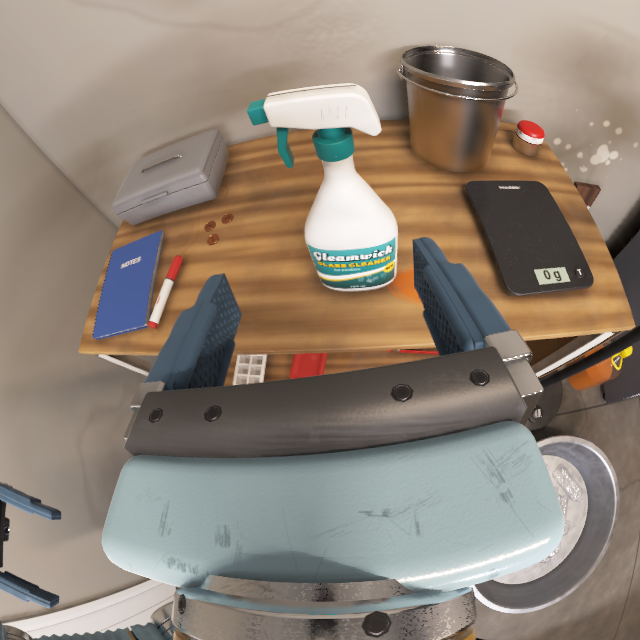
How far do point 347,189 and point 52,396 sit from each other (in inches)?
36.38

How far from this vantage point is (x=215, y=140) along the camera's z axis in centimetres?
52.6

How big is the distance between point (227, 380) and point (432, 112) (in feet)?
3.09

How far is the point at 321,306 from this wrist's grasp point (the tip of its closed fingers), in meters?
0.26

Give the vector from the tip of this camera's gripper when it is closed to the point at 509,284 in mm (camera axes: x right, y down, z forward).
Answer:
(252, -26, 195)

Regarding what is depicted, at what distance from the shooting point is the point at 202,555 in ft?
0.13

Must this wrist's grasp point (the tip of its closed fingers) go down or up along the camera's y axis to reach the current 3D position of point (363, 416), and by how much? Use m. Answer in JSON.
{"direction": "down", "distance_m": 0.041}

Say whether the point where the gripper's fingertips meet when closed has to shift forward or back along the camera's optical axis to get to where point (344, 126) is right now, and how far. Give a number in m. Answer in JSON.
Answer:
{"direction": "forward", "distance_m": 0.043}

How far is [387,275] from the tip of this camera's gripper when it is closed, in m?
0.24

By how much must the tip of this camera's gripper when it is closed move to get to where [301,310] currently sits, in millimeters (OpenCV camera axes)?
(-26, 8, 259)

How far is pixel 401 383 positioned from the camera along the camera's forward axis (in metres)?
0.06

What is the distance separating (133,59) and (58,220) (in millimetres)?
531

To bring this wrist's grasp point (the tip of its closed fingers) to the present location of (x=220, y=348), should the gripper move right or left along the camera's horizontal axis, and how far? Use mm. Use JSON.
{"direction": "left", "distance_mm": 45}

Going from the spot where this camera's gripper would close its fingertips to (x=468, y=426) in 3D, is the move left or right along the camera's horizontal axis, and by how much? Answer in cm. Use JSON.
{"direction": "right", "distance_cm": 2.9}

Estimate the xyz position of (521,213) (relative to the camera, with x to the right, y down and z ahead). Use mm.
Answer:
(319, -169, 384)

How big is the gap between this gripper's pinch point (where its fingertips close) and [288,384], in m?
0.09

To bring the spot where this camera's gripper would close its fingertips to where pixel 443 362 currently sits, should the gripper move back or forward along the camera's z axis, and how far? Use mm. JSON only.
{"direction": "back", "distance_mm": 88}

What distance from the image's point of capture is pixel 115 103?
46.6 cm

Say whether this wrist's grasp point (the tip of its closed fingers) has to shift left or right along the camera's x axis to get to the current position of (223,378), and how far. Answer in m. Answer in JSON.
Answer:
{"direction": "left", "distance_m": 0.042}

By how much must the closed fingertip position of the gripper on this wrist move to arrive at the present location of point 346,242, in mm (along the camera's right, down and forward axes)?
(27, -60, 155)
